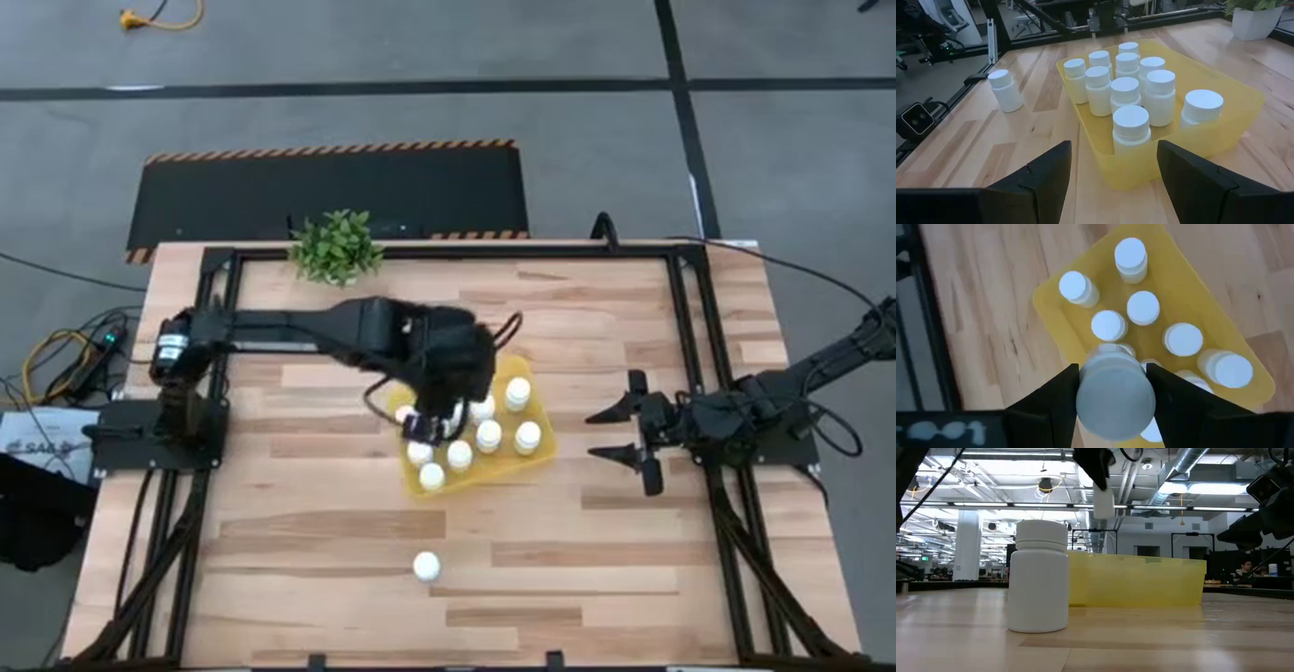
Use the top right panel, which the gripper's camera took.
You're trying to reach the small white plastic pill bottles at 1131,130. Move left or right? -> Right.
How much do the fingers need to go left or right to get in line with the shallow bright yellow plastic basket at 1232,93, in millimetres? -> Right by 151mm.
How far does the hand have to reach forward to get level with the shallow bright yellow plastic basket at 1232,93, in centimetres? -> 13.5cm.
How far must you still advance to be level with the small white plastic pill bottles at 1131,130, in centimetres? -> 7.6cm.
